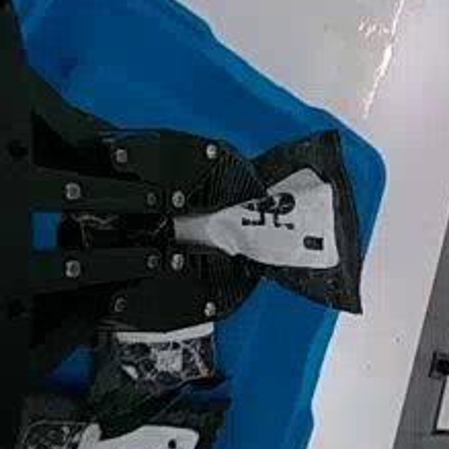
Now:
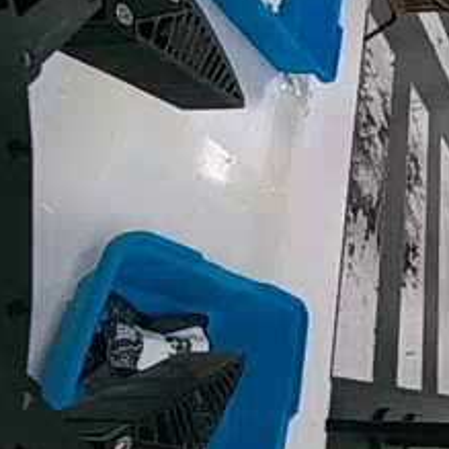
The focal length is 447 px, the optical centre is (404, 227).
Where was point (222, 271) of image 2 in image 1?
[250, 70]
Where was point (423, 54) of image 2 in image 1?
out of view
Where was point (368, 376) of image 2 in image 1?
out of view
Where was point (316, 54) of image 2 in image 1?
out of view
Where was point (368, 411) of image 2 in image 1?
out of view
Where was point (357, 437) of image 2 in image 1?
out of view
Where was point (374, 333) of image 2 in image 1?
out of view
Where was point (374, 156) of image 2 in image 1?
out of view
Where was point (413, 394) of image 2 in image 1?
out of view
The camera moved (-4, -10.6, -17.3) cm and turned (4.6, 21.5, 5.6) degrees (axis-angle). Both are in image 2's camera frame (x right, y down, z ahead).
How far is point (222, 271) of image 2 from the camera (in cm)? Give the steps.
Same point in image 1: (250, 70)
Lens distortion: small
With the camera's turn undone = (250, 70) rotated by (-4.6, -21.5, -5.6) degrees = (12, 105)
Parallax in x = 12 − 222 = -210 px
Pixels from centre = 12 − 404 = -392 px
Depth = (focal length × move right − pixels from centre × move ahead) ÷ parallax = (447 × (-4) − (-392) × (-17.3)) ÷ (-210) = (-1788 − 6781.6) ÷ (-210) = -8569.6 ÷ (-210) = 40.8 cm
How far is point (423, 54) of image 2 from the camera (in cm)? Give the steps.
Same point in image 1: out of view, so can't triangulate
Depth by eye ≈ 396.4 cm
